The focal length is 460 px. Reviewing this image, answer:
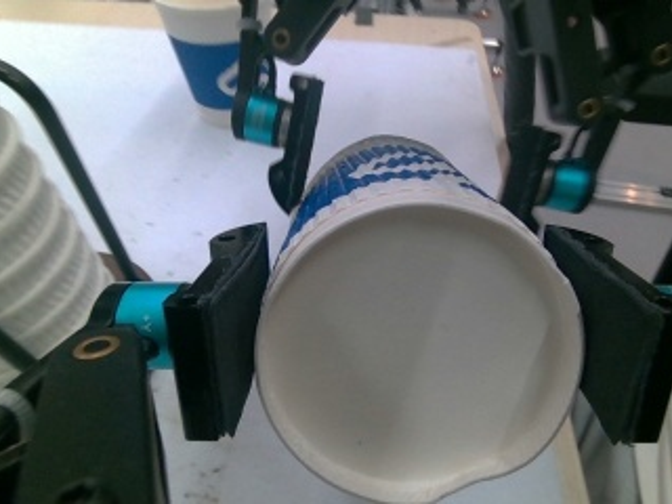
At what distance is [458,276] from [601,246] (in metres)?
0.037

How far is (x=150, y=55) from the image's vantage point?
0.437 meters

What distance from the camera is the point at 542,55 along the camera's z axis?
12.2cm

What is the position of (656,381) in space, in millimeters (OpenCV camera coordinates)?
(50, 20, 67)

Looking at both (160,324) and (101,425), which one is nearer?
(101,425)

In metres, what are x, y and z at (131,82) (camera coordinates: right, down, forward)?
(-0.177, -0.147, 0.403)

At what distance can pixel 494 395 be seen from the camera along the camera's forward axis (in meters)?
0.080

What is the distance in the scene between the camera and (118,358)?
68 millimetres

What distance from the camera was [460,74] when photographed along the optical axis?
0.412 metres

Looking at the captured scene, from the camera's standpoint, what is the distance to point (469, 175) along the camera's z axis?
0.314m

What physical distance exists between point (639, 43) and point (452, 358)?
0.099 meters

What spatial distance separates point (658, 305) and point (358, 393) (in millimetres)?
51

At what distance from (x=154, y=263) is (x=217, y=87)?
0.448ft

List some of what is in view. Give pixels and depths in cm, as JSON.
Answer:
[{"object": "lone cup", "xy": [206, 57], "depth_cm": 30.4}]

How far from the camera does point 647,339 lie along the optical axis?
6.6 cm

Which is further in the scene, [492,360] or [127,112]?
[127,112]

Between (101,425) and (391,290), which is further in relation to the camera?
(391,290)

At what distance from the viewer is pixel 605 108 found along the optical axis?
118 mm
